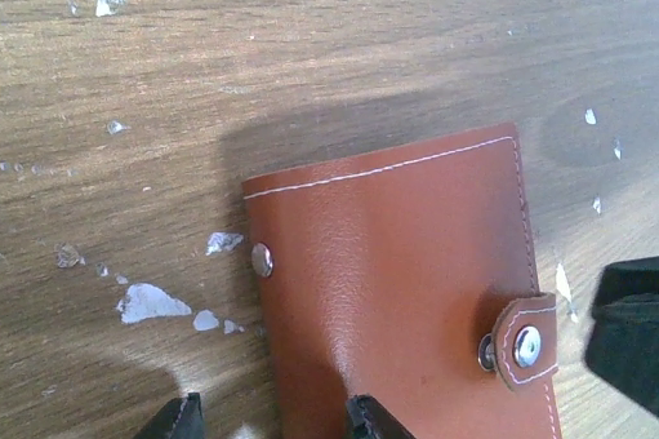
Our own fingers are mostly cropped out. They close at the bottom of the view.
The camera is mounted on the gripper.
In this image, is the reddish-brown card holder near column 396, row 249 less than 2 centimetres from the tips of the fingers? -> no
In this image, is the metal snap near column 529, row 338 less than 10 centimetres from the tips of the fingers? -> yes
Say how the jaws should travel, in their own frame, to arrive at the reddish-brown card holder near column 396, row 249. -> right 2.6 centimetres, then up 2.7 centimetres, then forward 2.3 centimetres
